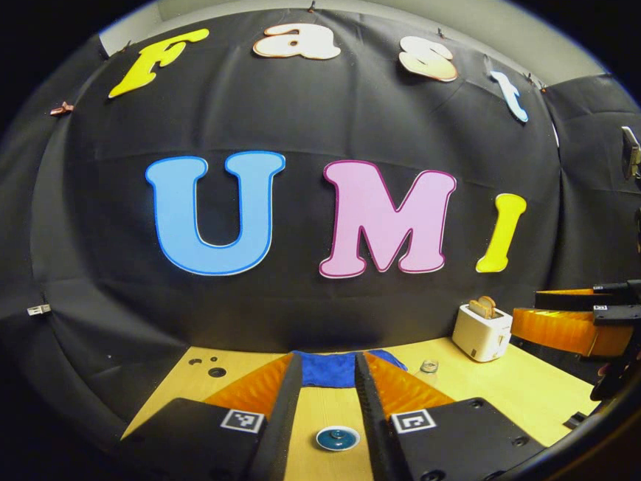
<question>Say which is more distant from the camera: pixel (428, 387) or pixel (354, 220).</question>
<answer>pixel (354, 220)</answer>
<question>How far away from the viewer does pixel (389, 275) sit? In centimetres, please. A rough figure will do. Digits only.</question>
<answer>61</answer>
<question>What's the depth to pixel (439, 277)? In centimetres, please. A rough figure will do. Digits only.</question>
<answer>64</answer>
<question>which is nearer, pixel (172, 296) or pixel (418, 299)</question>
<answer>pixel (172, 296)</answer>
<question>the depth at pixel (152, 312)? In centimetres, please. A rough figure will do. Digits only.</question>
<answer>55</answer>
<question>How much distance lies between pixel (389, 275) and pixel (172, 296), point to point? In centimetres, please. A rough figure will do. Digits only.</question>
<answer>60</answer>
